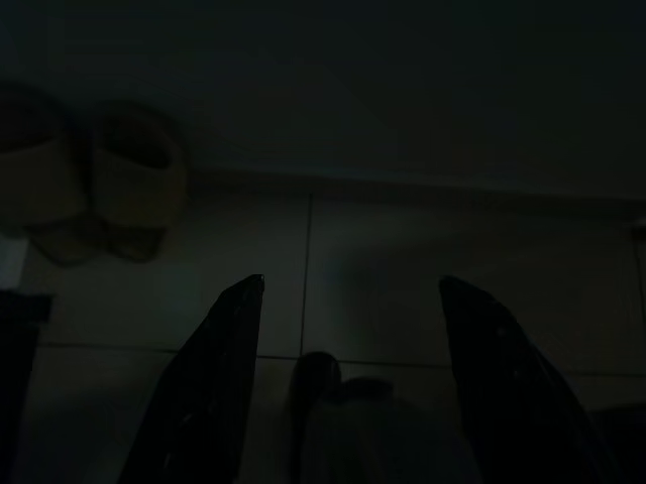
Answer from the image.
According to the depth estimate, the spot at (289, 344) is 23.6 inches from the camera.
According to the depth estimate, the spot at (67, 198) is 18.4 inches from the camera.
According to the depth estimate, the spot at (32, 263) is 21.8 inches from the camera.
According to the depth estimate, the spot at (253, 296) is 3.9 inches from the camera.
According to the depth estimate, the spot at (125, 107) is 16.3 inches from the camera.
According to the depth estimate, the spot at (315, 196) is 24.9 inches from the camera.
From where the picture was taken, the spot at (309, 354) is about 23.5 inches away.
